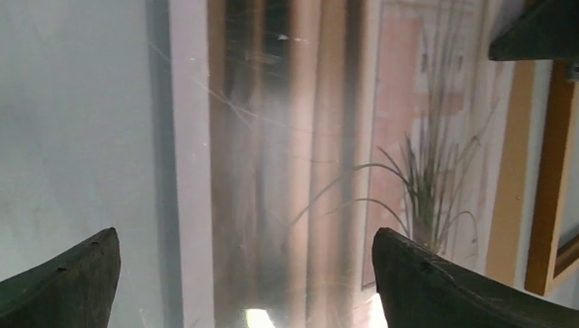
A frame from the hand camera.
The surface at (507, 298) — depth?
Depth: 0.087m.
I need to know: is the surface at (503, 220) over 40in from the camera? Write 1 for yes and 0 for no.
0
